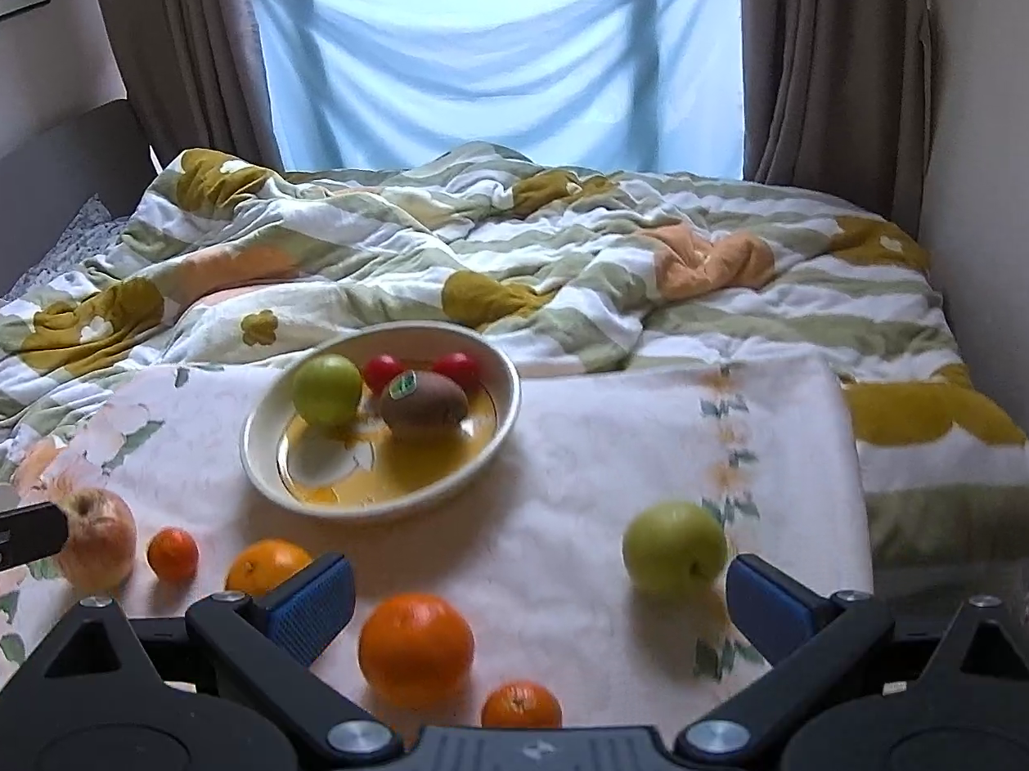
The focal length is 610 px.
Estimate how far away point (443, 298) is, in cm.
85.0
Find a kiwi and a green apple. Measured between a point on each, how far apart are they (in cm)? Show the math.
Kiwi: at (420, 405), depth: about 38.4 cm
Green apple: at (675, 546), depth: about 28.7 cm
Offset across the image: about 15.7 cm
Depth offset = 38.4 - 28.7 = 9.7 cm
Straight-line distance = sqrt(offset across the image^2 + depth offset^2) = sqrt(15.7^2 + 9.7^2) = 18.5 cm
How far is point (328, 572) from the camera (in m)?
0.116
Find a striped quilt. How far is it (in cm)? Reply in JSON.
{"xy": [602, 291], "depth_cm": 81.1}
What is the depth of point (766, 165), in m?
1.287
